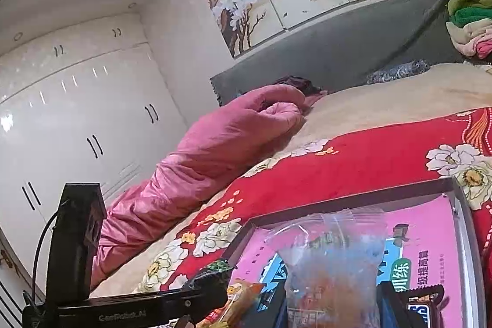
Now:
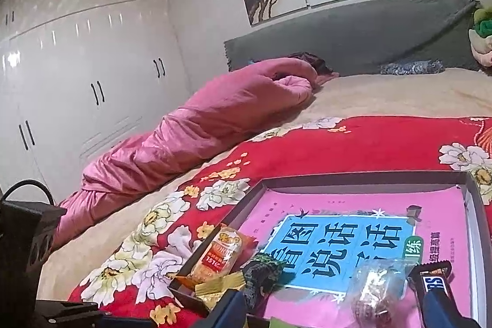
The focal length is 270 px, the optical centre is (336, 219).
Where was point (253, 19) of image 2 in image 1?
[234, 51]
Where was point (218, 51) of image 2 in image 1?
[206, 88]
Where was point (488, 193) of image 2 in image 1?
[479, 195]
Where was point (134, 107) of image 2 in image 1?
[134, 155]
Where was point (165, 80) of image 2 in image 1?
[160, 125]
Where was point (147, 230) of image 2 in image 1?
[151, 281]
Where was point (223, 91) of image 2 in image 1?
[210, 131]
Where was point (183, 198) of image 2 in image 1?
[181, 246]
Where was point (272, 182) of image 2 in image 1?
[261, 220]
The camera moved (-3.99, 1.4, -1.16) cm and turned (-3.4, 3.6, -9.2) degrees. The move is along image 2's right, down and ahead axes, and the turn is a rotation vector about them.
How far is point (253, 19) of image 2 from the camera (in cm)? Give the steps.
In image 1: (234, 51)
Lens distortion: too large to triangulate
Depth ≈ 193.2 cm
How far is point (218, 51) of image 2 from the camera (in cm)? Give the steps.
In image 1: (206, 88)
Lens distortion: too large to triangulate
Depth ≈ 214.9 cm
